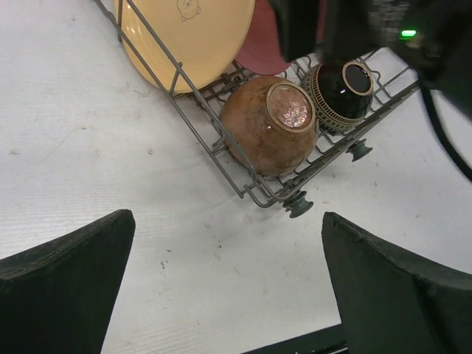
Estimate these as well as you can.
To be in line with the cream-yellow plate seen at (199, 26), the fingertips should slide 4.0 centimeters to the left.
With respect to the fingers, the terracotta bowl seen at (266, 114) is located on the right.
The fingertips would draw level with the cream-yellow plate seen at (199, 26) after a forward move of 26.7 centimeters.
The depth at the terracotta bowl seen at (266, 114) is 35.7 centimeters.
